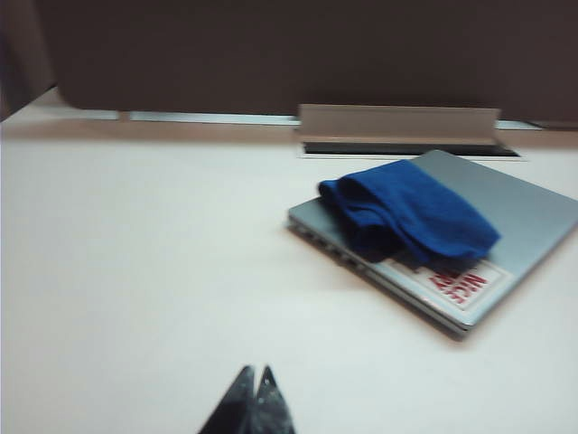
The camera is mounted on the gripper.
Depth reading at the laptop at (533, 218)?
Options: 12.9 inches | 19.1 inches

19.1 inches

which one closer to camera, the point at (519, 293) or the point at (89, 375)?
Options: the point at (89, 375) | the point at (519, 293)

the point at (89, 375)

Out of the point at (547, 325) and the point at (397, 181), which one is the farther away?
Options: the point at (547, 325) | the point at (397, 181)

the point at (397, 181)

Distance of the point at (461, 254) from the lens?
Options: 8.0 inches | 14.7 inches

14.7 inches

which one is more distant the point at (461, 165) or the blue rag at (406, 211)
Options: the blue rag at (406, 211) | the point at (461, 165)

the point at (461, 165)

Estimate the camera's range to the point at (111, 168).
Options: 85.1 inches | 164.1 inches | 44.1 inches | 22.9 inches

22.9 inches

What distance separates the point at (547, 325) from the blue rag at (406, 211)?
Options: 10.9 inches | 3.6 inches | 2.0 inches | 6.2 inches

6.2 inches

